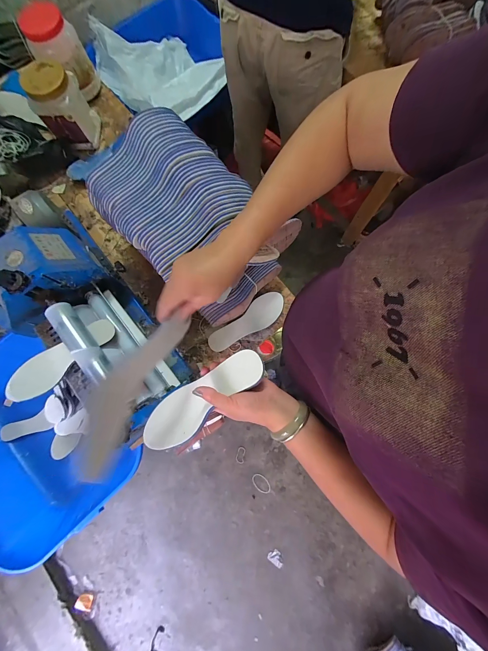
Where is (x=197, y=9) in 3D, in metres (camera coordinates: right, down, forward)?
(-0.217, -1.468, 1.165)

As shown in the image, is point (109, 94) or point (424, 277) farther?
point (109, 94)

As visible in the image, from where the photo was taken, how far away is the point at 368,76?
275 millimetres

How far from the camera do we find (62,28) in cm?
75.7

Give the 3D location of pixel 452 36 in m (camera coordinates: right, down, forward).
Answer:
(0.619, -0.858, 0.745)

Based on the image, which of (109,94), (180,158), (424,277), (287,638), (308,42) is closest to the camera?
(424,277)

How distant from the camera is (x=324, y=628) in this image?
112.6cm

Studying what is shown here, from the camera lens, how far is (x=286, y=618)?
1.130m

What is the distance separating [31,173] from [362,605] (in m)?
2.170

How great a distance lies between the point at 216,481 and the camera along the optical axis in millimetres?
1260

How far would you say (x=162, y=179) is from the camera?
0.486m

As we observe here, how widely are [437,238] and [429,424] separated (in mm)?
124

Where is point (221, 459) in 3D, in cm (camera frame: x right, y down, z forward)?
(-11.6, 68.0, 127.5)

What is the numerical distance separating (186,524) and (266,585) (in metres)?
0.462

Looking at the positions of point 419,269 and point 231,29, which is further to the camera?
point 231,29

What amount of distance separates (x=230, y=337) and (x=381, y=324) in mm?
503

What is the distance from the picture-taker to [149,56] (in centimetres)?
114.5

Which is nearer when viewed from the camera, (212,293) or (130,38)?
(212,293)

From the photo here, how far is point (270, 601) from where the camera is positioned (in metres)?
1.157

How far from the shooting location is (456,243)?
0.529 feet

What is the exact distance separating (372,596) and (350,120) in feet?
5.674

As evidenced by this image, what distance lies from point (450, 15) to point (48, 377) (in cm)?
149.3

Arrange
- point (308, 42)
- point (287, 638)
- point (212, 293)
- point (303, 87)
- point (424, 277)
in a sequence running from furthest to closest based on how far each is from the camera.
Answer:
point (287, 638) > point (303, 87) > point (308, 42) > point (212, 293) > point (424, 277)
